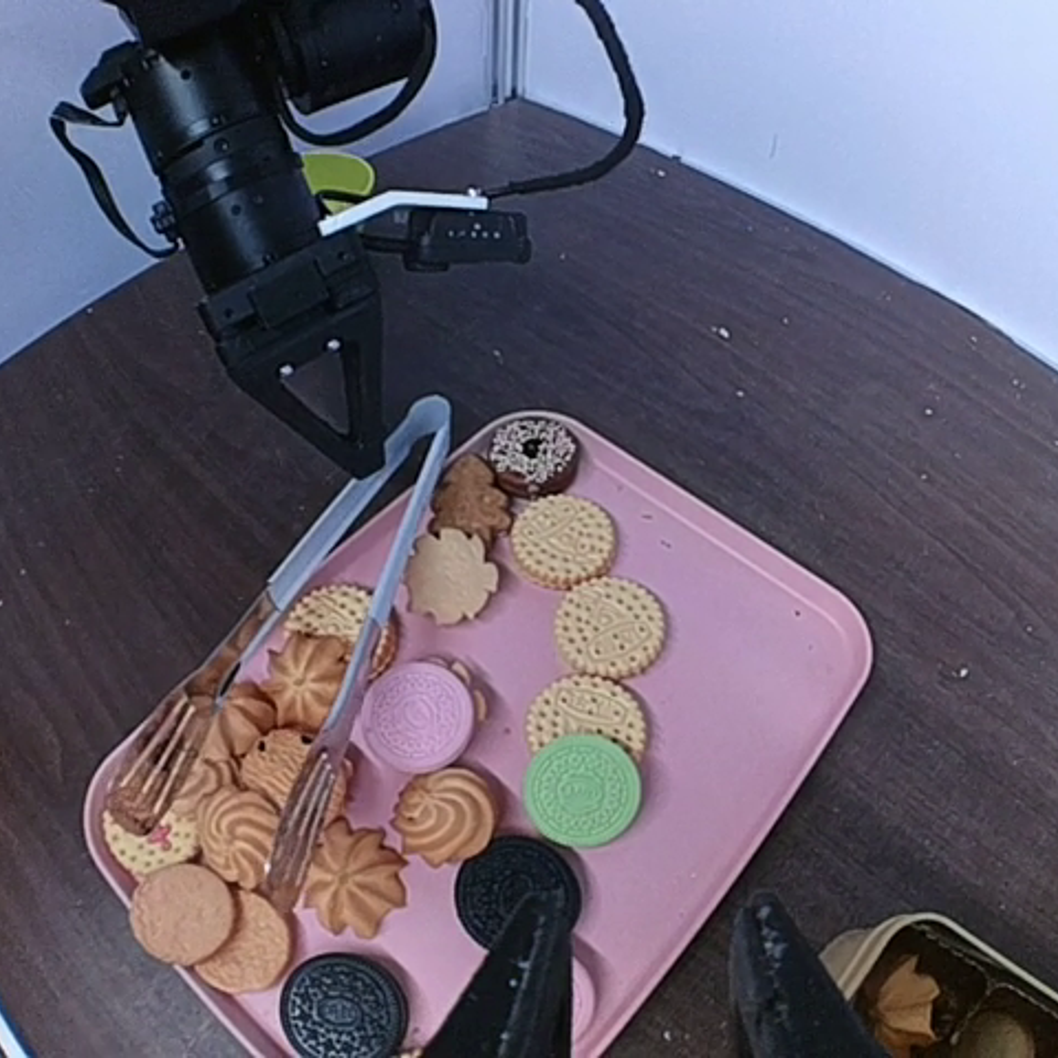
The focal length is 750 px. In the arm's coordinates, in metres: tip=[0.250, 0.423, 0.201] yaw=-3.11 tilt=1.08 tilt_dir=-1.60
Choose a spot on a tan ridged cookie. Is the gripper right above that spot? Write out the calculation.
Tan ridged cookie: at (563, 534)
Spot straight below the gripper: (601, 986)
Offset right in the image ≈ -0.021 m
Offset up in the image ≈ 0.193 m
Image right, in the arm's axes = (cos(yaw), sin(yaw)) = (cos(-3.11), sin(-3.11)) = (-1.000, -0.032)
Image up, in the arm's axes = (-sin(yaw), cos(yaw)) = (0.032, -1.000)
Move = offset right × image right + offset up × image up = -0.021 × (-1.000, -0.032) + 0.193 × (0.032, -1.000) = (0.027, -0.192) m
Target = tip + move = (0.250, 0.423) + (0.027, -0.192) = (0.277, 0.231) m
Length of the move = √(0.027² + (-0.192)²) = 0.194 m
Lined up (within 0.02 m)? 0.194 ≥ 0.02, so no
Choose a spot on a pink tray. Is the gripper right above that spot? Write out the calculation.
Pink tray: at (752, 684)
Spot straight below the gripper: (601, 986)
Offset right in the image ≈ 0.064 m
Offset up in the image ≈ 0.126 m
Image right, in the arm's axes = (cos(yaw), sin(yaw)) = (cos(-3.11), sin(-3.11)) = (-1.000, -0.032)
Image up, in the arm's axes = (-sin(yaw), cos(yaw)) = (0.032, -1.000)
Move = offset right × image right + offset up × image up = 0.064 × (-1.000, -0.032) + 0.126 × (0.032, -1.000) = (-0.060, -0.128) m
Target = tip + move = (0.250, 0.423) + (-0.060, -0.128) = (0.190, 0.295) m
Length of the move = √((-0.060)² + (-0.128)²) = 0.141 m
Lined up (within 0.02 m)? 0.141 ≥ 0.02, so no
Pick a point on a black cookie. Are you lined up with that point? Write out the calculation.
Black cookie: at (519, 865)
Spot straight below the gripper: (601, 986)
Offset right in the image ≈ -0.031 m
Offset up in the image ≈ 0.044 m
Image right, in the arm's axes = (cos(yaw), sin(yaw)) = (cos(-3.11), sin(-3.11)) = (-1.000, -0.032)
Image up, in the arm's axes = (-sin(yaw), cos(yaw)) = (0.032, -1.000)
Move = offset right × image right + offset up × image up = -0.031 × (-1.000, -0.032) + 0.044 × (0.032, -1.000) = (0.032, -0.043) m
Target = tip + move = (0.250, 0.423) + (0.032, -0.043) = (0.282, 0.380) m
Length of the move = √(0.032² + (-0.043)²) = 0.054 m
Lined up (within 0.02 m)? 0.054 ≥ 0.02, so no
